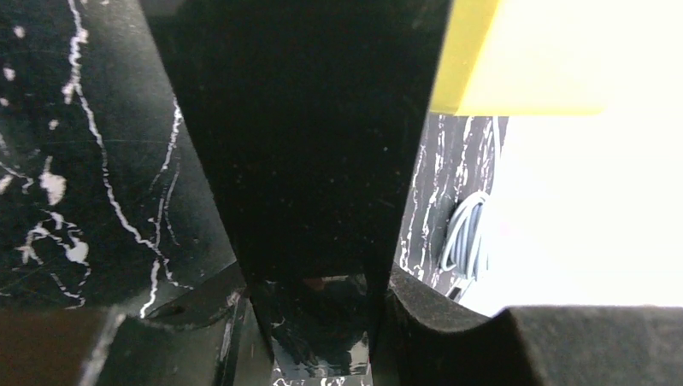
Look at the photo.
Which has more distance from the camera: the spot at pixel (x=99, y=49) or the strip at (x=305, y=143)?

spot at pixel (x=99, y=49)

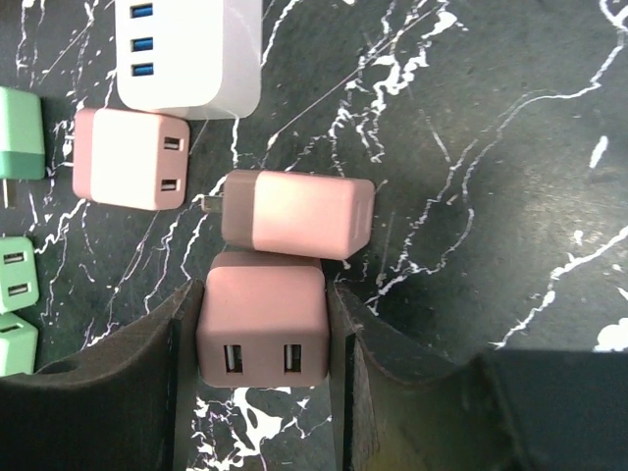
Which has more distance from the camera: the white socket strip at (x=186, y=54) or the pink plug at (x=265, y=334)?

white socket strip

